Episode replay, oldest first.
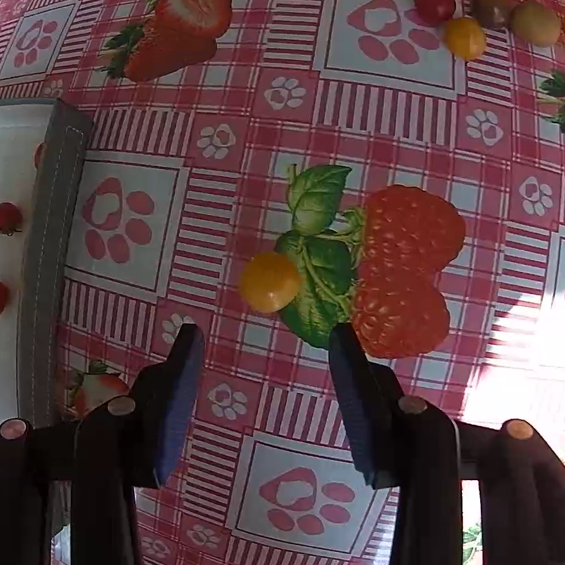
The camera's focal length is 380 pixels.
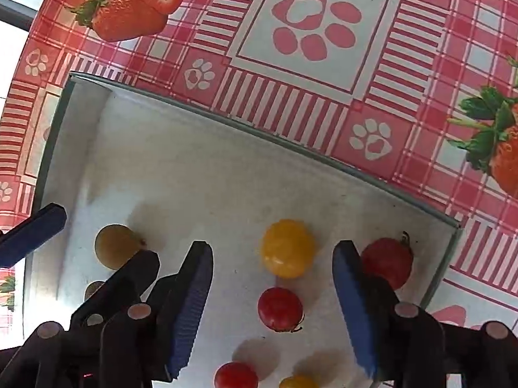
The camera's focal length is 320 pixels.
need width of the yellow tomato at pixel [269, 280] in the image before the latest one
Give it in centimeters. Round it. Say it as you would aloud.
three centimetres
